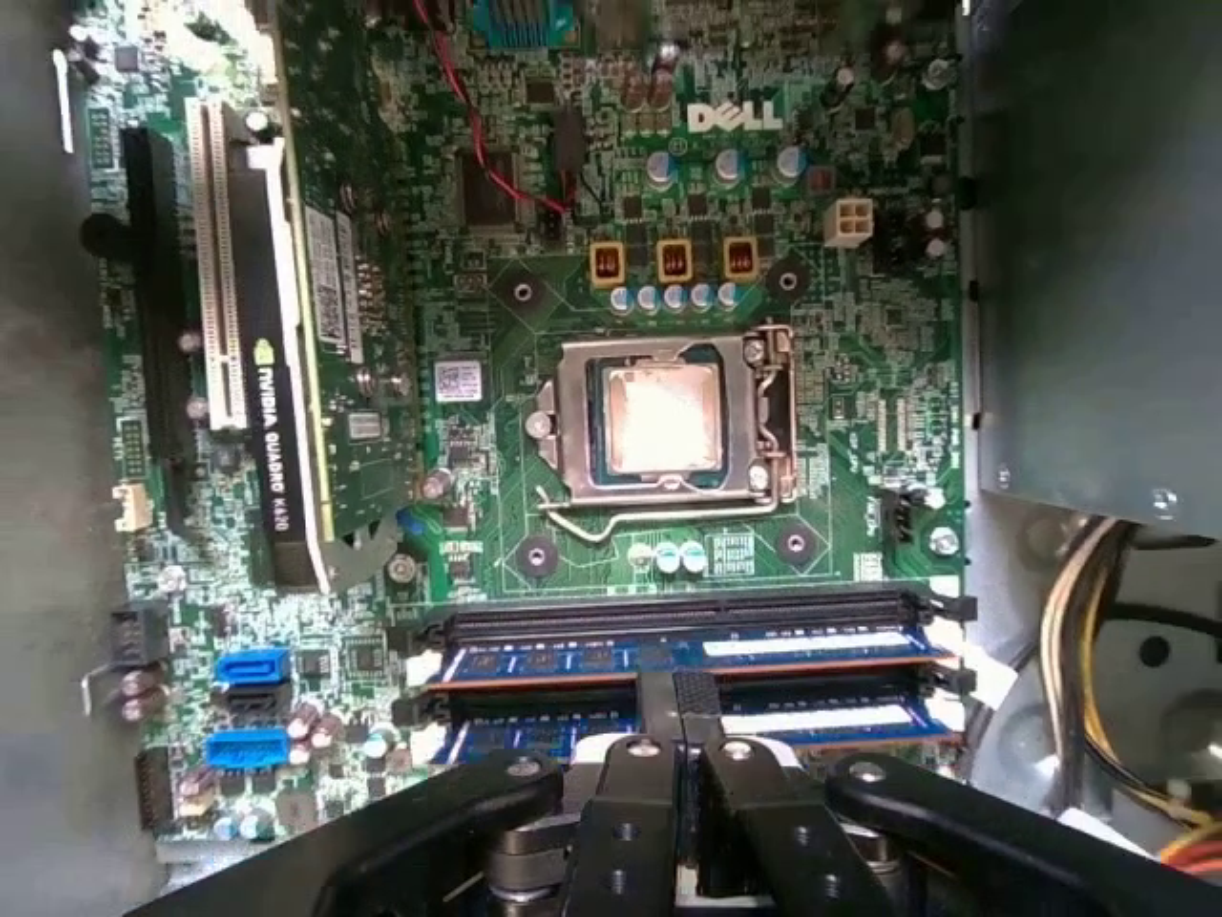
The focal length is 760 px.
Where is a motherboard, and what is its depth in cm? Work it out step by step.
Location: (541, 304)
Edges: (115, 430), (961, 416)
Size in the image = sqrt((961 - 115)^2 + (430 - 416)^2) = 846 px
Physical size: about 24.3 cm
Distance = focal length * physical size / size in the image = 760 * 24.3 / 846 = 21.8 cm
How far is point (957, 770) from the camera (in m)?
0.223
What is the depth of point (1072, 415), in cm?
18.1
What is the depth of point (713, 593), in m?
0.218
